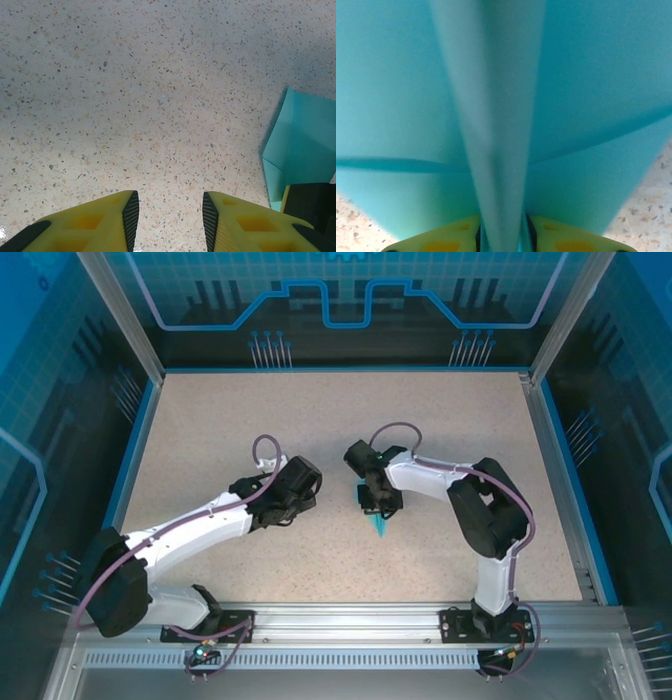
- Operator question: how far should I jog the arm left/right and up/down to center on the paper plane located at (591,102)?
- Right by 28mm, then up by 49mm
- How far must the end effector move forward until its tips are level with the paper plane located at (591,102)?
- 7mm
